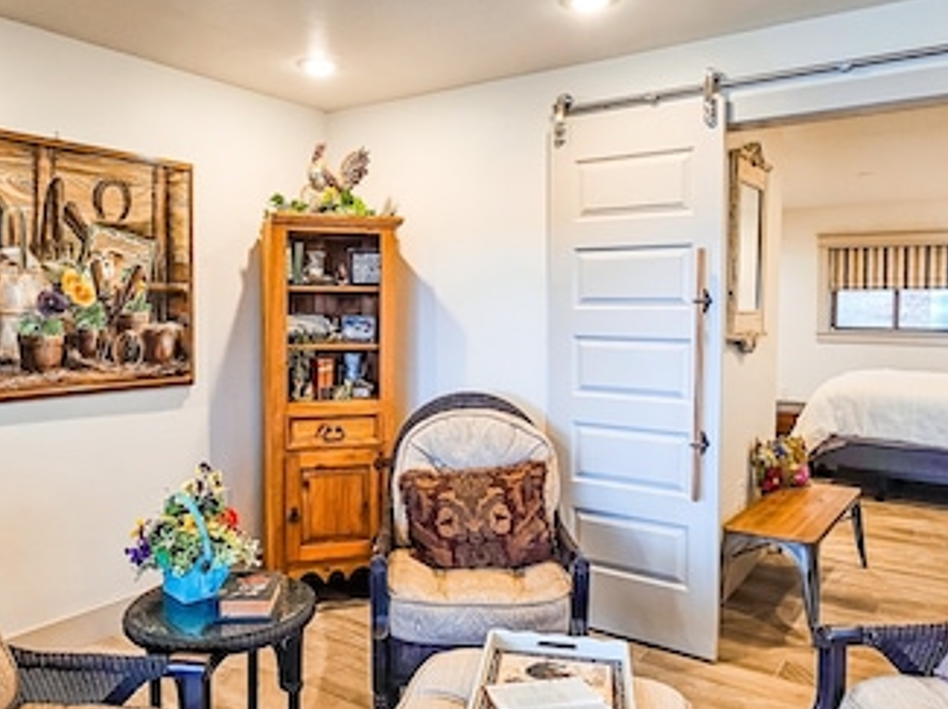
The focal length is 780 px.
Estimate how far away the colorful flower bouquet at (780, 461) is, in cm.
382.0
